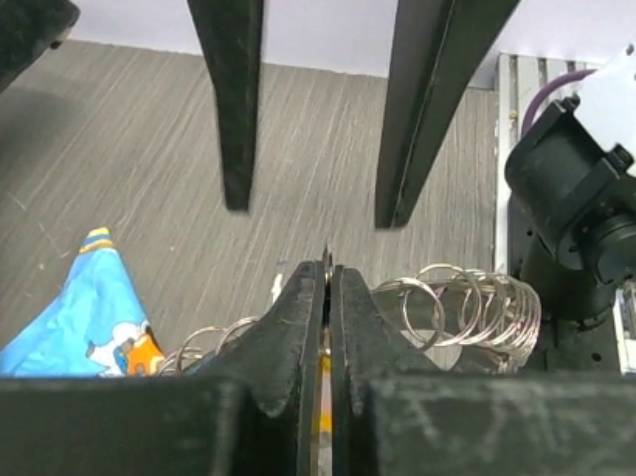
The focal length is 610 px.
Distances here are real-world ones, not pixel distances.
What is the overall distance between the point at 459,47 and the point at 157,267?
1.249 ft

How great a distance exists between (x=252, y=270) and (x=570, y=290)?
0.726ft

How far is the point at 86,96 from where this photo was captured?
0.600m

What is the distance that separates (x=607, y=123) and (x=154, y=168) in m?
0.369

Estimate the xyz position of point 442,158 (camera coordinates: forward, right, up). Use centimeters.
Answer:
(53.4, 11.1, 7.0)

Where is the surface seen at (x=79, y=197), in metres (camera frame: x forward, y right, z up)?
(0.509, -0.198, 0.034)

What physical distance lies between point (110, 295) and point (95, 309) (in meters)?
0.013

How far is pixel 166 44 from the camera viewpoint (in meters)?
0.664

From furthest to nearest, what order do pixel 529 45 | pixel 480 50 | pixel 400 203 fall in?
pixel 529 45 → pixel 400 203 → pixel 480 50

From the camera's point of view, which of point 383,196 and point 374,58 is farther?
point 374,58

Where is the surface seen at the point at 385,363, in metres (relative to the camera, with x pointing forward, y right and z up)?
(0.087, 0.010, -0.018)

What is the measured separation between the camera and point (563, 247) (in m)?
0.329

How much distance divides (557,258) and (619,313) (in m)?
0.129

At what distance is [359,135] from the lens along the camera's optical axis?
0.556 meters

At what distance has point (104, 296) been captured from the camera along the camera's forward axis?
42.2 cm

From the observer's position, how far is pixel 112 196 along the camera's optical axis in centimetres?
51.0

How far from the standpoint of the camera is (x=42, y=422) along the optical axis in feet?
0.111

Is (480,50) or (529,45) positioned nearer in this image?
(480,50)

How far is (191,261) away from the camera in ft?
1.519

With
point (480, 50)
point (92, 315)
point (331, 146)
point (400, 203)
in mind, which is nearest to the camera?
point (480, 50)

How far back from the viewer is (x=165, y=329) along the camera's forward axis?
1.392 feet

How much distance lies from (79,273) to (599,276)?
1.122 feet
